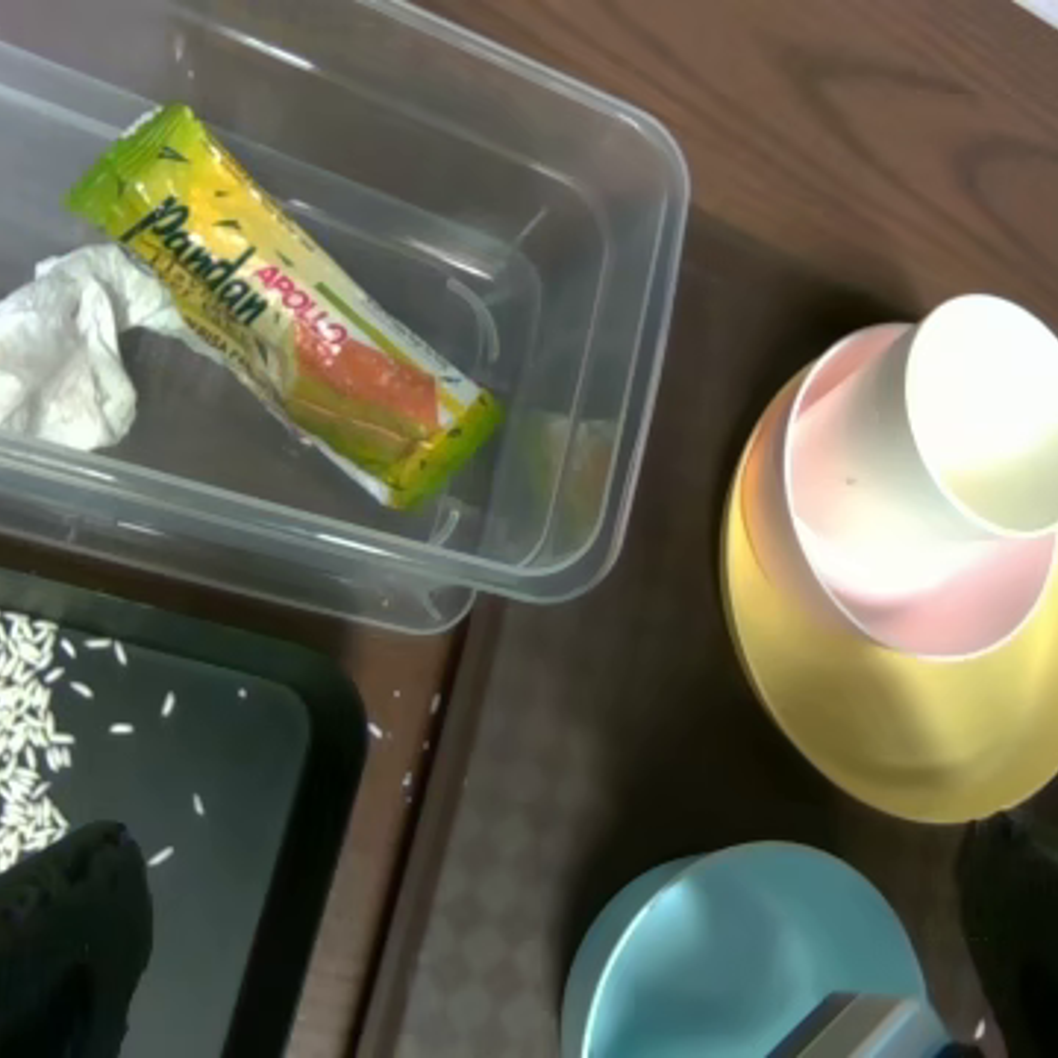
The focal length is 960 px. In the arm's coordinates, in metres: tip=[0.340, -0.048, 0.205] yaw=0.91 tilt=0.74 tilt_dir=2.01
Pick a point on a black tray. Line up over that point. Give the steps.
Black tray: at (257, 747)
Spot straight below the gripper: (276, 764)
Error right in the image ≈ -0.006 m
Error up in the image ≈ 0.005 m
Image right, in the arm's axes = (cos(yaw), sin(yaw)) = (cos(0.91), sin(0.91)) = (0.614, 0.790)
Image up, in the arm's axes = (-sin(yaw), cos(yaw)) = (-0.790, 0.614)
Move = error right · image right + error up · image up = -0.006 · (0.614, 0.790) + 0.005 · (-0.790, 0.614) = (-0.008, -0.002) m
Target = tip + move = (0.340, -0.048) + (-0.008, -0.002) = (0.332, -0.050) m
Length of the move = √((-0.008)² + (-0.002)²) = 0.008 m
Lined up before the move (within 0.02 m)? 0.008 < 0.02, so yes
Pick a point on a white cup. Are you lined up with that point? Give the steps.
White cup: at (947, 439)
Spot straight below the gripper: (276, 764)
Error right in the image ≈ 0.184 m
Error up in the image ≈ 0.100 m
Image right, in the arm's axes = (cos(yaw), sin(yaw)) = (cos(0.91), sin(0.91)) = (0.614, 0.790)
Image up, in the arm's axes = (-sin(yaw), cos(yaw)) = (-0.790, 0.614)
Move = error right · image right + error up · image up = 0.184 · (0.614, 0.790) + 0.100 · (-0.790, 0.614) = (0.034, 0.207) m
Target = tip + move = (0.340, -0.048) + (0.034, 0.207) = (0.374, 0.159) m
Length of the move = √(0.034² + 0.207²) = 0.210 m
Lined up (within 0.02 m)? 0.210 ≥ 0.02, so no
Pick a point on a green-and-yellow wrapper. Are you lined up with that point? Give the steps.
Green-and-yellow wrapper: at (348, 377)
Spot straight below the gripper: (276, 764)
Error right in the image ≈ 0.012 m
Error up in the image ≈ 0.118 m
Image right, in the arm's axes = (cos(yaw), sin(yaw)) = (cos(0.91), sin(0.91)) = (0.614, 0.790)
Image up, in the arm's axes = (-sin(yaw), cos(yaw)) = (-0.790, 0.614)
Move = error right · image right + error up · image up = 0.012 · (0.614, 0.790) + 0.118 · (-0.790, 0.614) = (-0.086, 0.082) m
Target = tip + move = (0.340, -0.048) + (-0.086, 0.082) = (0.254, 0.034) m
Length of the move = √((-0.086)² + 0.082²) = 0.119 m
Lined up (within 0.02 m)? 0.119 ≥ 0.02, so no
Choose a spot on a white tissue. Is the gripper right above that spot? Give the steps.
White tissue: at (27, 377)
Spot straight below the gripper: (276, 764)
Error right in the image ≈ -0.074 m
Error up in the image ≈ 0.101 m
Image right, in the arm's axes = (cos(yaw), sin(yaw)) = (cos(0.91), sin(0.91)) = (0.614, 0.790)
Image up, in the arm's axes = (-sin(yaw), cos(yaw)) = (-0.790, 0.614)
Move = error right · image right + error up · image up = -0.074 · (0.614, 0.790) + 0.101 · (-0.790, 0.614) = (-0.125, 0.004) m
Target = tip + move = (0.340, -0.048) + (-0.125, 0.004) = (0.215, -0.044) m
Length of the move = √((-0.125)² + 0.004²) = 0.125 m
Lined up (within 0.02 m)? 0.125 ≥ 0.02, so no
